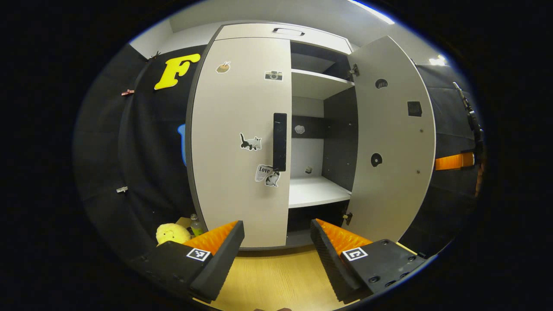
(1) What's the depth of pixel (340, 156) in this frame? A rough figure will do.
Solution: I'd estimate 516 mm.
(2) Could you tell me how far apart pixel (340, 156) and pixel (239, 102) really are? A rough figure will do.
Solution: Around 433 mm.
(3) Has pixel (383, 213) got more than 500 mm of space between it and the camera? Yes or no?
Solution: No.
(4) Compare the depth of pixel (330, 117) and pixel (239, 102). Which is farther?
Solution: Probably pixel (330, 117).
